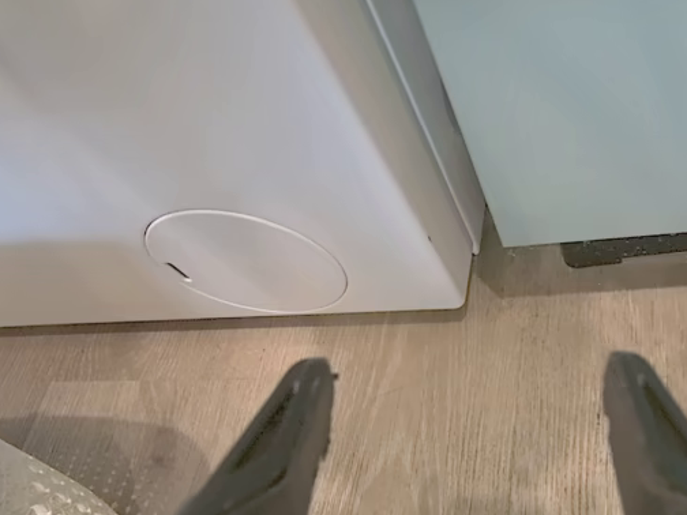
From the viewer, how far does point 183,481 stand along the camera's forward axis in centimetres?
44.0

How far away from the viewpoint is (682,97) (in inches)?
8.75

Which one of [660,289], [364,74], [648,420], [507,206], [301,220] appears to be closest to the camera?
[648,420]

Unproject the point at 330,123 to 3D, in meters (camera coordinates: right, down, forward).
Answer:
(-0.004, -0.052, 0.267)

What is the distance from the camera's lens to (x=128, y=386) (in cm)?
50.1

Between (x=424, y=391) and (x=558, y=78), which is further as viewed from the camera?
(x=424, y=391)

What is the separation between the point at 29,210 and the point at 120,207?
0.181 ft

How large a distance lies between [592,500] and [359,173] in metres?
0.204

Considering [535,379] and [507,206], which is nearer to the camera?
[507,206]

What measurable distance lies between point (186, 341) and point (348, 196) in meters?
0.242

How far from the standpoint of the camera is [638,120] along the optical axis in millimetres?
237

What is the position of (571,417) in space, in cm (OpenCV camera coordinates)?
(12.6, 8.9, 35.6)

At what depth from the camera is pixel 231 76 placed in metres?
0.254

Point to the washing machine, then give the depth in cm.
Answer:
(38, 78), 27.8 cm

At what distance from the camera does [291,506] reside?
0.083 m

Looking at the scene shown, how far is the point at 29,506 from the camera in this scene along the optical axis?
346mm

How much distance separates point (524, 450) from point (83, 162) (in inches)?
10.33

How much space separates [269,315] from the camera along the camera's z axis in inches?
17.53
